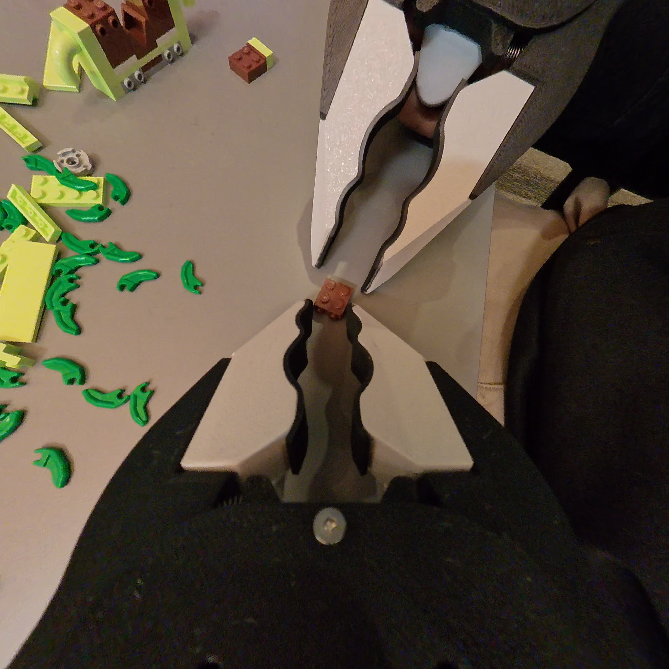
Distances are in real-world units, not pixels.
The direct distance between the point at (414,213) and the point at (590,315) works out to 4.4 in.
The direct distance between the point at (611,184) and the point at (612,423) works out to 10.1 in.
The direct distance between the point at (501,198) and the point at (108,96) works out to 11.0 in.
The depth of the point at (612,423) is 4.9 in.
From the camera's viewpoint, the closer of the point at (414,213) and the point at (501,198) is the point at (414,213).
